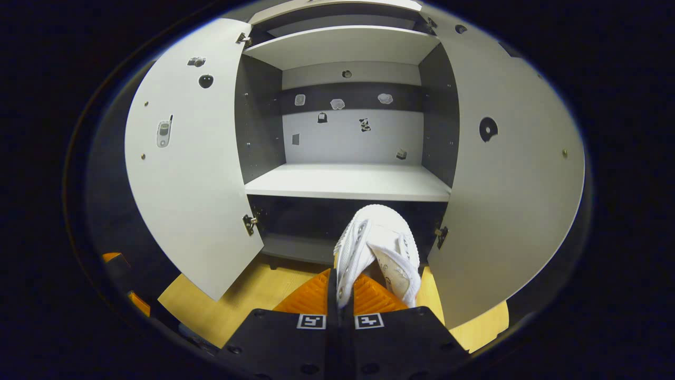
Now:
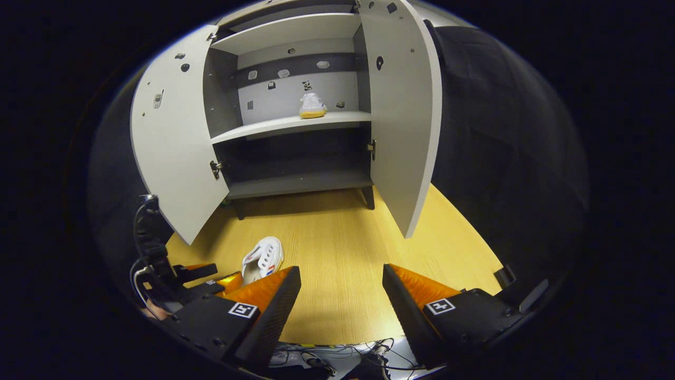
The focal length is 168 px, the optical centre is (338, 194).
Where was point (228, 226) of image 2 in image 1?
[257, 274]
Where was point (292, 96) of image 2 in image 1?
[346, 136]
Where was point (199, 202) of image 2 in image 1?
[227, 263]
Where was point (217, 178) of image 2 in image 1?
[251, 234]
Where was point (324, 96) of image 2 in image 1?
[383, 142]
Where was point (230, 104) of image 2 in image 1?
[271, 136]
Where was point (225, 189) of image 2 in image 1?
[260, 244]
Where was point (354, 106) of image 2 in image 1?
[416, 159]
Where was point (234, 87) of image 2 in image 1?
[277, 113]
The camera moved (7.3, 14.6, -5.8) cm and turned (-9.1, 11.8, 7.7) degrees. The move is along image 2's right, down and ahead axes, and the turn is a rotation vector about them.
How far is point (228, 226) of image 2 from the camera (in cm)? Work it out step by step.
In image 1: (257, 274)
Lens distortion: too large to triangulate
Estimated depth: about 51.1 cm
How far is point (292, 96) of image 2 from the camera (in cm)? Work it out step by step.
In image 1: (346, 136)
Lens distortion: too large to triangulate
Estimated depth: about 55.0 cm
